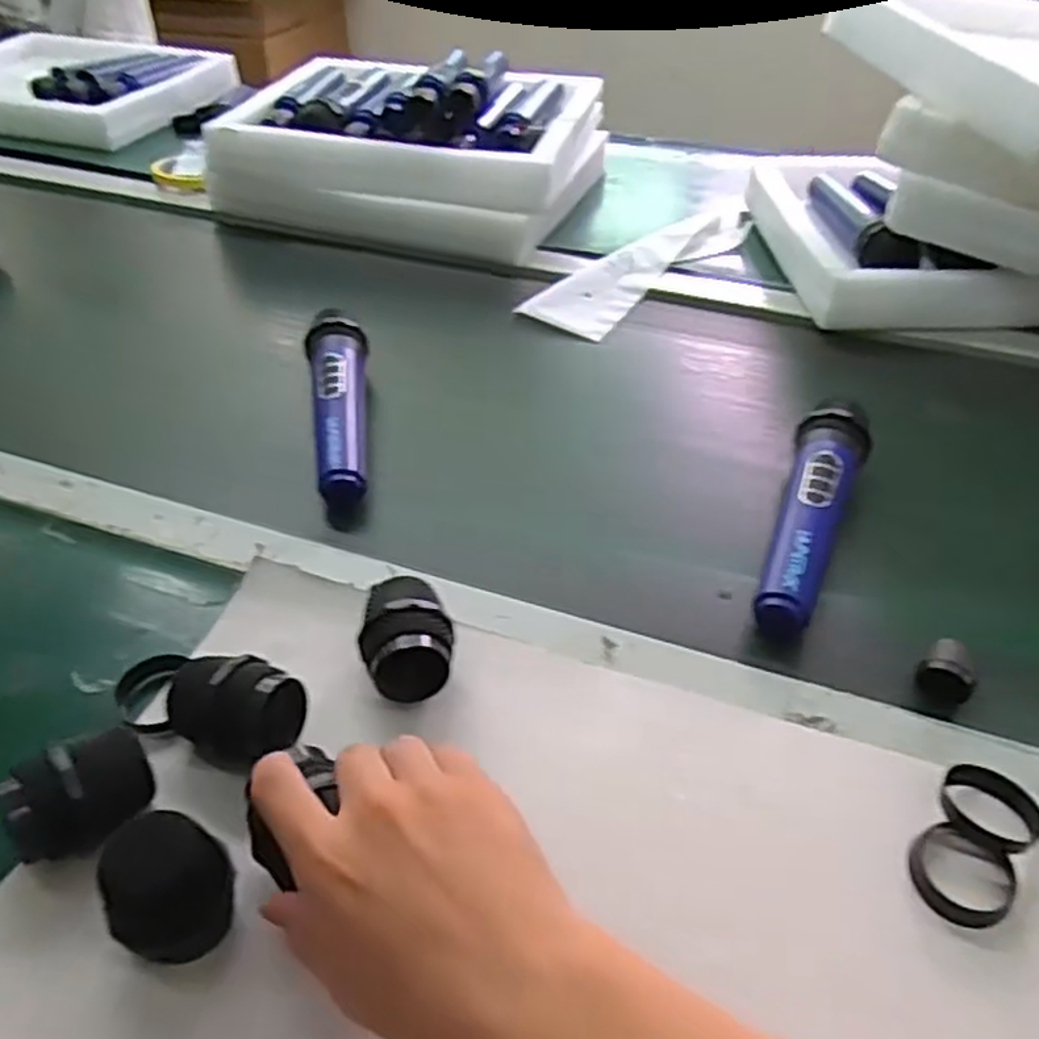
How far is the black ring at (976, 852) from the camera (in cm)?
37.1
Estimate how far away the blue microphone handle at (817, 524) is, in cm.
53.3
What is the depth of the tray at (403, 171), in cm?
91.6
